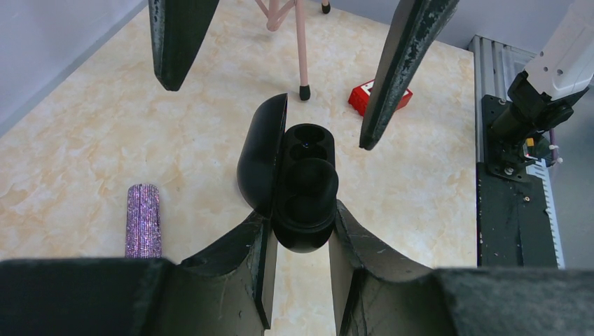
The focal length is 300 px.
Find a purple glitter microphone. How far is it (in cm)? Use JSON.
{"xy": [143, 223], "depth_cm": 35.8}
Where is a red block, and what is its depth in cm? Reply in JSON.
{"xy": [361, 91], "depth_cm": 53.6}
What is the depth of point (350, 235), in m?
0.095
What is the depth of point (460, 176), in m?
0.508
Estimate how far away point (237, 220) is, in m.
0.415
